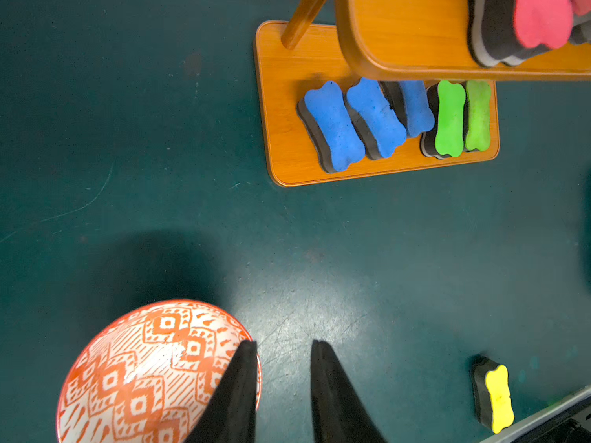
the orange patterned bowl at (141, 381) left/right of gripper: left
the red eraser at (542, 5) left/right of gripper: right
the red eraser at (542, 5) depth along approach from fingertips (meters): 0.070
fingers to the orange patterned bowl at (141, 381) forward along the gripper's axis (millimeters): 57
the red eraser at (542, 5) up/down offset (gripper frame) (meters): up: 0.109
